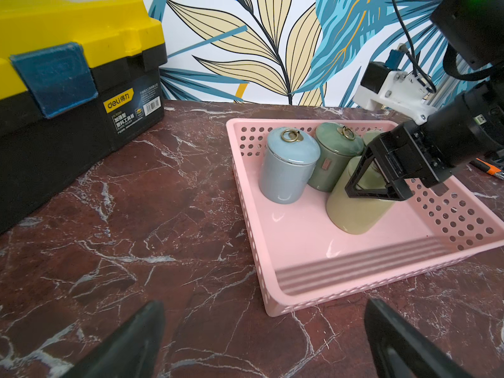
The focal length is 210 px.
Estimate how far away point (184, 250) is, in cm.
26.8
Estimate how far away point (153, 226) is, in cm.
28.2
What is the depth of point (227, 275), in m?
0.258
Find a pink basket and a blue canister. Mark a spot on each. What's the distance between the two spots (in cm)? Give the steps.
Pink basket: at (317, 264), depth: about 28.7 cm
Blue canister: at (292, 152), depth: about 28.5 cm
Gap in the image plane: about 14.5 cm
Depth gap = 28.7 - 28.5 = 0.2 cm
Total distance = sqrt(gap in the image plane^2 + depth gap^2) = sqrt(14.5^2 + 0.2^2) = 14.5 cm
